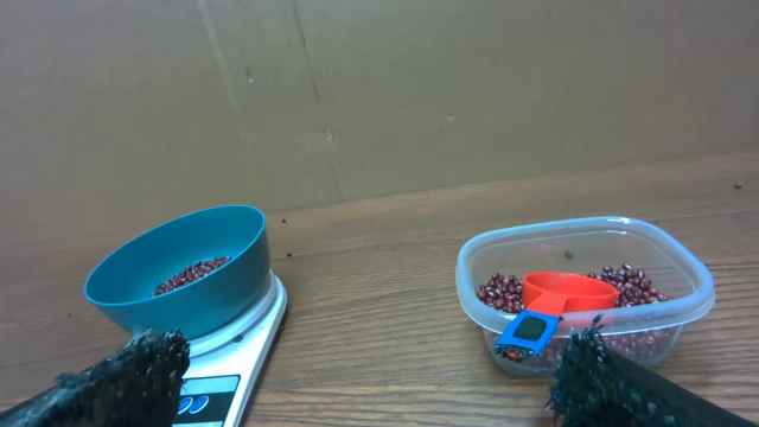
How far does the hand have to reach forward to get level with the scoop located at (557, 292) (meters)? 0.157 meters
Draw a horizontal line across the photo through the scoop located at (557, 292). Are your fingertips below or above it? below
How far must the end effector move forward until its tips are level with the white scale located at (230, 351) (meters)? 0.187 meters
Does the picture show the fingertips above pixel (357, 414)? yes
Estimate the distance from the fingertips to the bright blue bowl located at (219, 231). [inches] 15.6 inches
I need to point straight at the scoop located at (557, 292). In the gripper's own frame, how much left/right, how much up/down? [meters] 0.130 meters right, 0.097 meters down
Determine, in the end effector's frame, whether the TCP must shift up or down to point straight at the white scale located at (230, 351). down
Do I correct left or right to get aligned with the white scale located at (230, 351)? left
